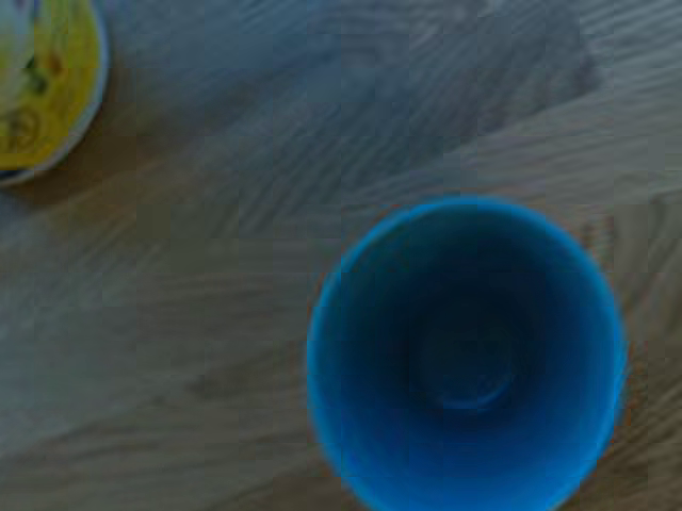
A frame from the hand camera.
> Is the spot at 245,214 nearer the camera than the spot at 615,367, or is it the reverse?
spot at 615,367
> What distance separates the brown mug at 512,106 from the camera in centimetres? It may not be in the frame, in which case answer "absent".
absent
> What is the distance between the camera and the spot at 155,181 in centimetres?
30.8
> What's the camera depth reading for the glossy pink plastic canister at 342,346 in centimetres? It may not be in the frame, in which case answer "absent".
absent
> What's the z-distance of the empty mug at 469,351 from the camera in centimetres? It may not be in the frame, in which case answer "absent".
26.5
